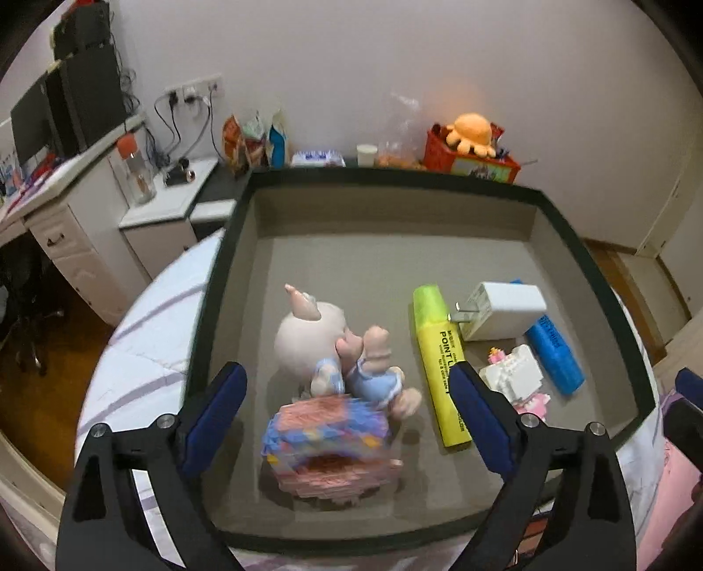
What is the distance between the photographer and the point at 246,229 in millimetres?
178

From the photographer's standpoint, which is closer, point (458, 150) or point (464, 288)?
point (464, 288)

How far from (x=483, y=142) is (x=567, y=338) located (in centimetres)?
86.3

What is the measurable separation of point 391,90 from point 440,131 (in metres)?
0.237

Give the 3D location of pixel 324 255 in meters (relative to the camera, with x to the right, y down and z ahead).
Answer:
(-0.017, -0.027, 0.214)

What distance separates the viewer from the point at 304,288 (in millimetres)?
193

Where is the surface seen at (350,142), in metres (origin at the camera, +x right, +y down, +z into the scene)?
(0.021, -0.569, 0.936)

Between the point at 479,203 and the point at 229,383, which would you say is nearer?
the point at 229,383

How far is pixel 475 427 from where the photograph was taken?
79 mm

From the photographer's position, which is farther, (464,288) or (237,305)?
(464,288)

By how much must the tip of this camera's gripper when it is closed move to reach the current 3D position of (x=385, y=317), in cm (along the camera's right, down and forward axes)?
(2.7, -1.6, 5.1)

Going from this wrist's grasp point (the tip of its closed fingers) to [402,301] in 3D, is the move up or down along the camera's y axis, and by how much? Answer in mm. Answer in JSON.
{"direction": "up", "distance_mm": 26}

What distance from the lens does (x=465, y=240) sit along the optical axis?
9.25 inches

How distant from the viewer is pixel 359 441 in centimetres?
8.9

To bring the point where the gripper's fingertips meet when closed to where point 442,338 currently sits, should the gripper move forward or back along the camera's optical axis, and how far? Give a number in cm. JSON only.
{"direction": "forward", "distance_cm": 2.5}

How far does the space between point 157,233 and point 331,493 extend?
3.071ft

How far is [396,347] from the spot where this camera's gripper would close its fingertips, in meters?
0.050

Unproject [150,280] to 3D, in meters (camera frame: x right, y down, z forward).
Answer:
(-0.810, -0.035, 0.911)

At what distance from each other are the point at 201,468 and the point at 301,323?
0.078 meters

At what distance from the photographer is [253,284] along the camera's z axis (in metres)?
0.189

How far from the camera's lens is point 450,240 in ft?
0.768

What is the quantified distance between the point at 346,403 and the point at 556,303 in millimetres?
222

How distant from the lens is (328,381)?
0.337ft

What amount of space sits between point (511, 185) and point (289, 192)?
20.8 centimetres

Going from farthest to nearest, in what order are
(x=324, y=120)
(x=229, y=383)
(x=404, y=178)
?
1. (x=324, y=120)
2. (x=404, y=178)
3. (x=229, y=383)

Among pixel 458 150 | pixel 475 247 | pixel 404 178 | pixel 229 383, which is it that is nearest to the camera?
pixel 229 383

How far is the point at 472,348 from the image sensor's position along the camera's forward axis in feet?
0.547
